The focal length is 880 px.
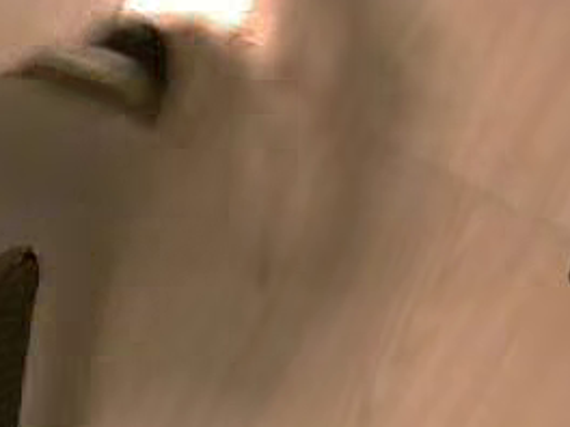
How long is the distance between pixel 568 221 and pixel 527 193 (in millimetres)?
37

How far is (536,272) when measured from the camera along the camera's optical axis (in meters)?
0.65

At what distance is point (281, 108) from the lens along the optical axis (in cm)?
60.2

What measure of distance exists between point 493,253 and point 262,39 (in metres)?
0.23

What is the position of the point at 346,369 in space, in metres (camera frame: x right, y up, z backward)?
(0.044, -0.113, -0.649)

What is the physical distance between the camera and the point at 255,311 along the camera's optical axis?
634mm

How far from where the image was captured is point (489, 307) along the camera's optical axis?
0.66m

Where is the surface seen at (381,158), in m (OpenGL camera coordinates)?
(0.065, 0.039, -0.612)

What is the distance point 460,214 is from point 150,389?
0.846ft

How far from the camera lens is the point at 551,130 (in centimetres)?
62.4

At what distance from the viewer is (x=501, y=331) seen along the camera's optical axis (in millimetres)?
663

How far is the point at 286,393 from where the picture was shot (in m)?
0.65

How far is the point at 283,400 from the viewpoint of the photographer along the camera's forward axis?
655mm

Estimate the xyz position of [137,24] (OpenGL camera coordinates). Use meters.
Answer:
(-0.101, 0.128, -0.581)

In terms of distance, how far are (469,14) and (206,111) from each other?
7.43 inches

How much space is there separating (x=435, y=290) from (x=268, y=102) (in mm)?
180

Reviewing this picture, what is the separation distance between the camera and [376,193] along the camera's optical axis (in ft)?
2.02
